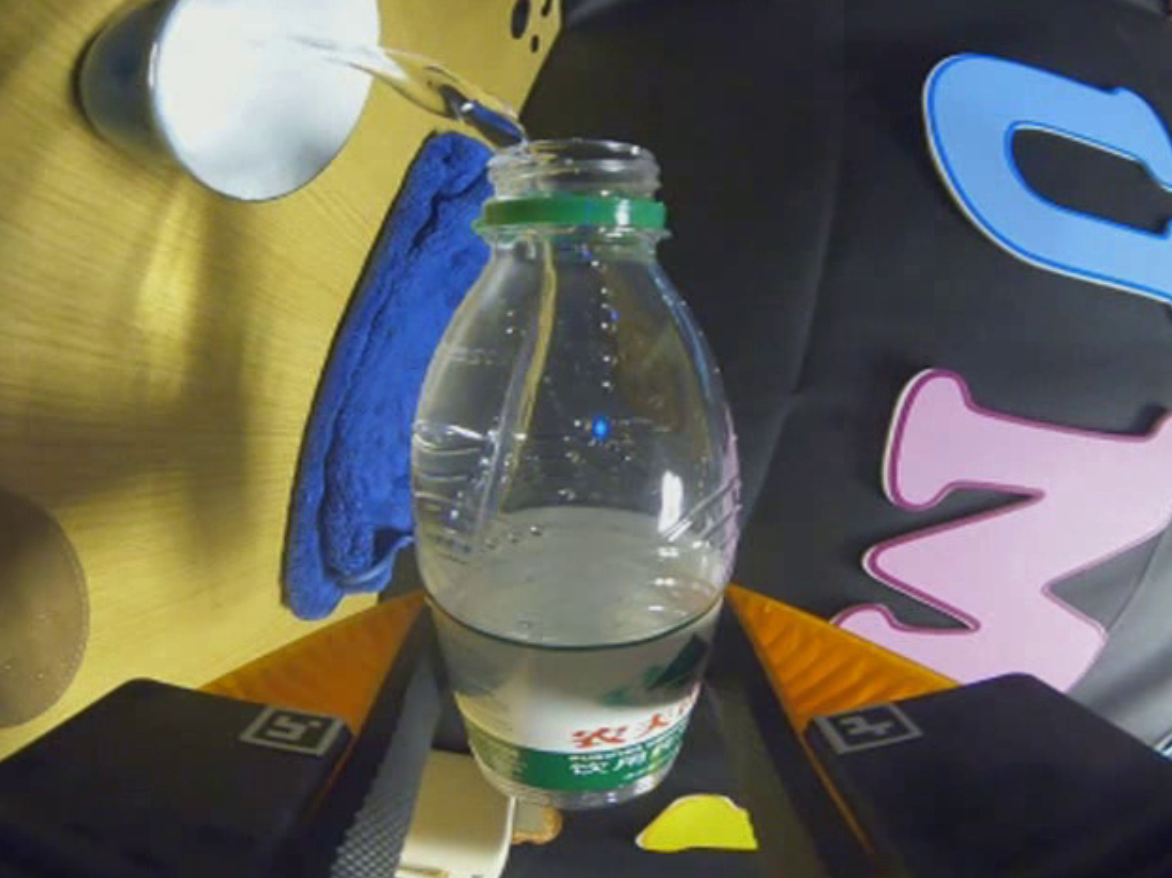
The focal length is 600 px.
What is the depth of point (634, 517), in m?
0.102
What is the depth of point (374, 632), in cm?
11.7
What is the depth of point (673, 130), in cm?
47.7
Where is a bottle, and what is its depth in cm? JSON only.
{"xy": [577, 456], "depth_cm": 10.0}
